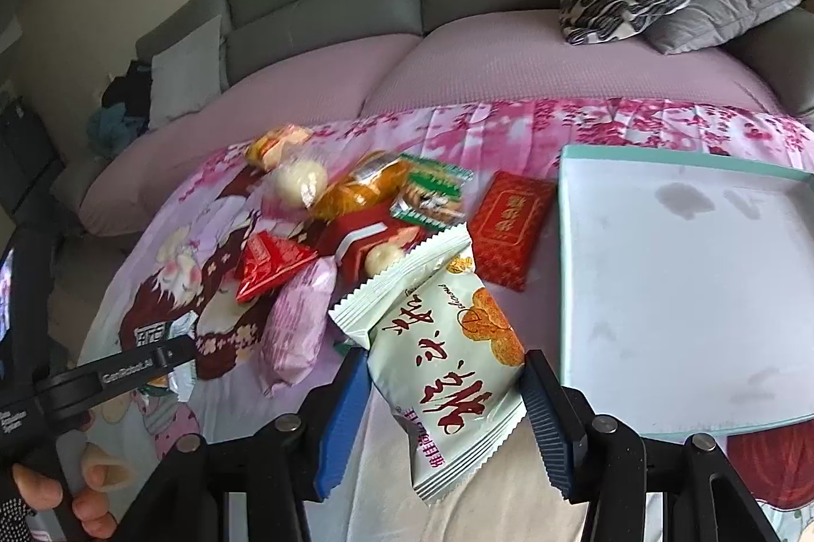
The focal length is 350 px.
### How wide does the small red-and-white packet at 446,356 measure? Give it in centimetres. Leave out the unit.
4.8

